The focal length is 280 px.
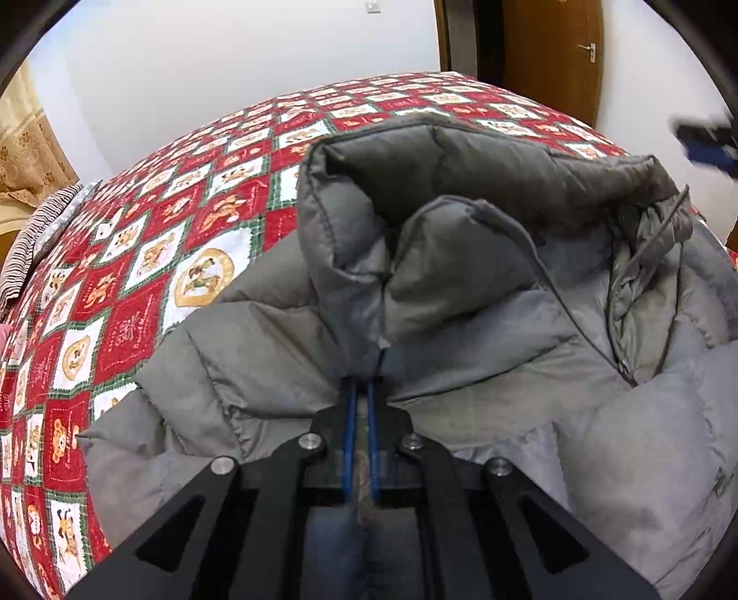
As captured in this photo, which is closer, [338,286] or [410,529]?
[410,529]

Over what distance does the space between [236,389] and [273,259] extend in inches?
2.42

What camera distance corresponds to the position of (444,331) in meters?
0.107

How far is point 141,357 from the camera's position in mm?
155

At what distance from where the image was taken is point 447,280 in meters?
0.099

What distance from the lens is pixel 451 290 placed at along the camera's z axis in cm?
10.1

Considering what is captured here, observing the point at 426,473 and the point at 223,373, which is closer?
the point at 426,473

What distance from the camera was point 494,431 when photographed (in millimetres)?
90

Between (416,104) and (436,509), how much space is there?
551 mm

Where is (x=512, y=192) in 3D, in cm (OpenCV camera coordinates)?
(7.2, -5.8, 11.1)

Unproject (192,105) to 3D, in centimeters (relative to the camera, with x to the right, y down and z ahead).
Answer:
(-98.8, -122.2, 108.7)

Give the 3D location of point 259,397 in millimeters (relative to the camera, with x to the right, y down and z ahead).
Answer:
(-37, 30, 96)

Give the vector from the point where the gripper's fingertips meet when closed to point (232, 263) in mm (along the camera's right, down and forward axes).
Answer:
(-89, -70, 49)

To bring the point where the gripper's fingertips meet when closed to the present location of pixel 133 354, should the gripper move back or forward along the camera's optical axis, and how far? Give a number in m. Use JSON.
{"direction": "forward", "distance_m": 0.029}

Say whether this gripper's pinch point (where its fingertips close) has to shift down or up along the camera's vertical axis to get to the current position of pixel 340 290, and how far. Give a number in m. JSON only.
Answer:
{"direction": "up", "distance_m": 0.043}

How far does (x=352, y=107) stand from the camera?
422 millimetres

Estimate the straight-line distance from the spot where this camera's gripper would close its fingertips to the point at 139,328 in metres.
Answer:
0.182

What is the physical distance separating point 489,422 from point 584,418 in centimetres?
4.3

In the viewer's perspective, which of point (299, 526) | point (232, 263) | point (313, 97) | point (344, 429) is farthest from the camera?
point (313, 97)

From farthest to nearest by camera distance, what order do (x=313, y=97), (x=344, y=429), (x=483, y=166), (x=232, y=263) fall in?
(x=313, y=97) → (x=232, y=263) → (x=483, y=166) → (x=344, y=429)

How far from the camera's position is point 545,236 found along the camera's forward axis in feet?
0.427

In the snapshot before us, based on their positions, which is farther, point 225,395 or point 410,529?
point 225,395

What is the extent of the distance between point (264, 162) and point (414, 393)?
318 millimetres

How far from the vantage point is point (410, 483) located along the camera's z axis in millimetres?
61

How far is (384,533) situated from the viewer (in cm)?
6.7

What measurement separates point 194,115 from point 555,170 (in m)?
1.865

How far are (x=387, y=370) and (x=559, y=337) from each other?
0.085 meters
